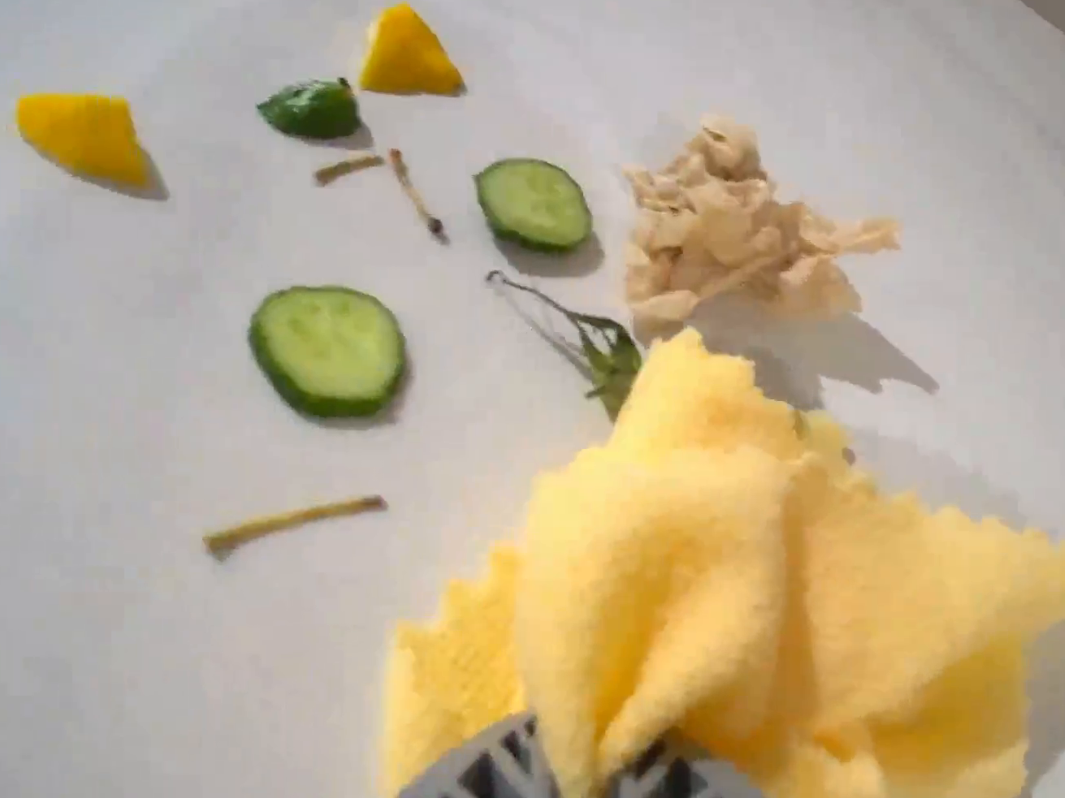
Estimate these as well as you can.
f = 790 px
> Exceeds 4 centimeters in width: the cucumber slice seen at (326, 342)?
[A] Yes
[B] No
B
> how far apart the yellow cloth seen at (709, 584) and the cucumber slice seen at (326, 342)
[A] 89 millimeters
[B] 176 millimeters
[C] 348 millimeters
A
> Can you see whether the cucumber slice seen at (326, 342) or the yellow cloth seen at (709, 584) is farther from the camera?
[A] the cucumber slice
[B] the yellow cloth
A
